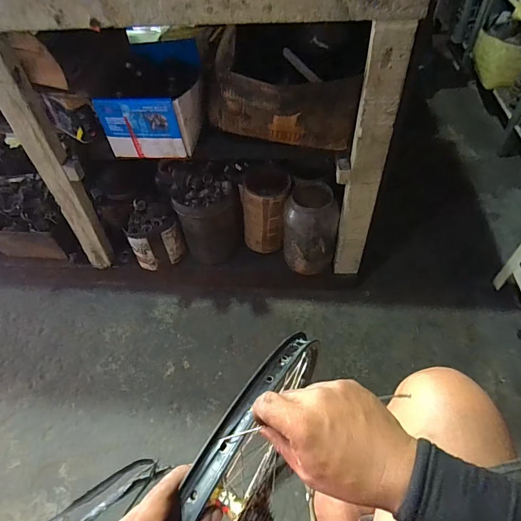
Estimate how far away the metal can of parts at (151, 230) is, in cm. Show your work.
Edge pixels: (153, 200), (153, 271)
Actual span ≈ 20.4 cm
Apparent span = 271 − 200 = 71 px
Focal length ≈ 380 px
Depth = focal length × actual span ÷ apparent span = 380 × 20.4 ÷ 71 = 109.2 cm
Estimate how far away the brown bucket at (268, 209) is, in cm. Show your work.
Edge pixels: (269, 163), (255, 252)
Actual span ≈ 25.4 cm
Apparent span = √((269 − 255)² + (252 − 163)²) = 90 px
Depth = focal length × actual span ÷ apparent span = 380 × 25.4 ÷ 90 = 107.2 cm
